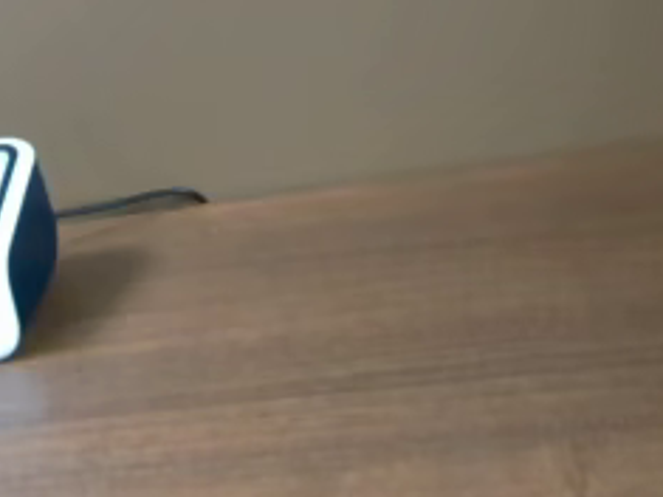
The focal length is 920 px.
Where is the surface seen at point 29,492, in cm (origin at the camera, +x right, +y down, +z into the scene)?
(-12.9, 10.4, 40.0)

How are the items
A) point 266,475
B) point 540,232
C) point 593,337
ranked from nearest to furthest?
point 266,475
point 593,337
point 540,232

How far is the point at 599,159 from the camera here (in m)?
0.60

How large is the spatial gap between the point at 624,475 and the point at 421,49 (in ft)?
1.07

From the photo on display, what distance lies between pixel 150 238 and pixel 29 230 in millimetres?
102

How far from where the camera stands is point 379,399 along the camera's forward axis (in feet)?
1.37

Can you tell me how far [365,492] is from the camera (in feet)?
1.20

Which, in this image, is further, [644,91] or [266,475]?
[644,91]

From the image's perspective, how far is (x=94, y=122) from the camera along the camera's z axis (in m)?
0.62

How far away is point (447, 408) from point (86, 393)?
0.593ft

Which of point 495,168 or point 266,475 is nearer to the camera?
point 266,475

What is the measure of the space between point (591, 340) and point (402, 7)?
0.838 feet

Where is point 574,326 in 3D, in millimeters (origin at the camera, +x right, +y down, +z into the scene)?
(117, 37, 441)

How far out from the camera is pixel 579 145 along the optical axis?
0.62m

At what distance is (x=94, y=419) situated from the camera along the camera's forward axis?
17.26 inches

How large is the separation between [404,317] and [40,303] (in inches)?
8.88

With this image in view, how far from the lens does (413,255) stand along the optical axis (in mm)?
530

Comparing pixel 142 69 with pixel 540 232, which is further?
pixel 142 69

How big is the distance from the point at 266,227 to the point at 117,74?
0.467 ft

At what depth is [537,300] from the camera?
46.6 cm

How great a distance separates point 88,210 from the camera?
653 mm

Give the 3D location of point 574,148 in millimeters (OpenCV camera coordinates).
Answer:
(166, -69, 619)

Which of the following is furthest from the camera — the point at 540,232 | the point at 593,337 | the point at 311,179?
the point at 311,179
